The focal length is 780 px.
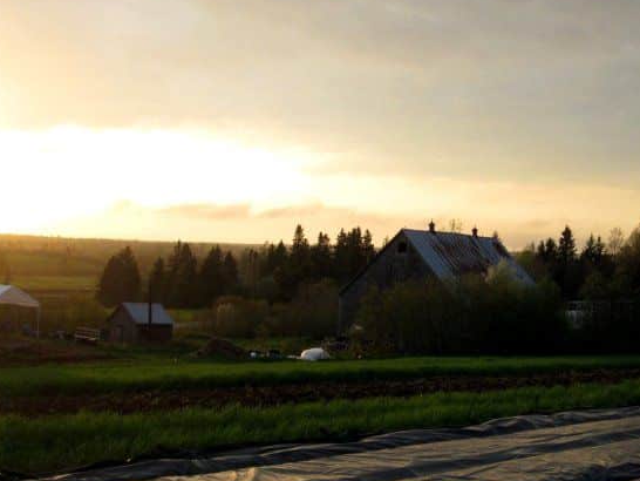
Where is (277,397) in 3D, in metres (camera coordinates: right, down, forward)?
(-0.92, 3.38, 16.85)

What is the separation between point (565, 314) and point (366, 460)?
32.0m

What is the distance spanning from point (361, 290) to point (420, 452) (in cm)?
3819

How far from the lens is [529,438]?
10.1m

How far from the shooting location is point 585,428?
10899 millimetres

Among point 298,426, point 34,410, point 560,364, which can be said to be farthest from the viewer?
point 560,364

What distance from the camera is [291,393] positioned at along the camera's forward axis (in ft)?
57.7

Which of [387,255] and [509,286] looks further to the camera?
[387,255]

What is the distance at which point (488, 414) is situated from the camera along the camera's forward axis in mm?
12532

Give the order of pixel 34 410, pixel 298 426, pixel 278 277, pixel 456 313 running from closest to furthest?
pixel 298 426
pixel 34 410
pixel 456 313
pixel 278 277

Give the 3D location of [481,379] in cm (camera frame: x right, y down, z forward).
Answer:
(455, 393, 2178)

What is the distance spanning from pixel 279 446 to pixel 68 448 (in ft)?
8.33

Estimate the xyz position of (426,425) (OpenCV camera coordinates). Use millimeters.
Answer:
(1579, 2752, 11501)

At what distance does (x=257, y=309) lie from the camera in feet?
197

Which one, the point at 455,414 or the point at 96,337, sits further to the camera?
the point at 96,337

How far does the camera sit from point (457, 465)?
844 centimetres

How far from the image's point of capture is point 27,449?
9393mm

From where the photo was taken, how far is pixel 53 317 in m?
53.4

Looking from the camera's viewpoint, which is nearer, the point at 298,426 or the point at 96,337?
the point at 298,426

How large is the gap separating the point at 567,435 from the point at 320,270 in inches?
2629

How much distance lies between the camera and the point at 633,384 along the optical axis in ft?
60.3

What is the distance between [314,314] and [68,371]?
32558 millimetres

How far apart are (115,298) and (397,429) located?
6978cm
